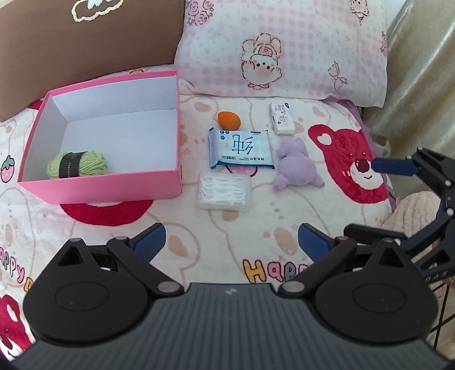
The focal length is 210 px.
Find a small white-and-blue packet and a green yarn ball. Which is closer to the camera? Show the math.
Small white-and-blue packet: pixel (234, 148), depth ≈ 39.8 cm
Green yarn ball: pixel (92, 163), depth ≈ 29.3 cm
Depths: 29.3 < 39.8
Answer: green yarn ball
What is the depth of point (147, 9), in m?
0.333
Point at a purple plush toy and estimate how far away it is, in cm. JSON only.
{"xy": [296, 167], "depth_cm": 38.1}
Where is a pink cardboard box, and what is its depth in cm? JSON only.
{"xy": [125, 118], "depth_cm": 41.0}
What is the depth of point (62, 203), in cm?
30.7
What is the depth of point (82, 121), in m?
0.392
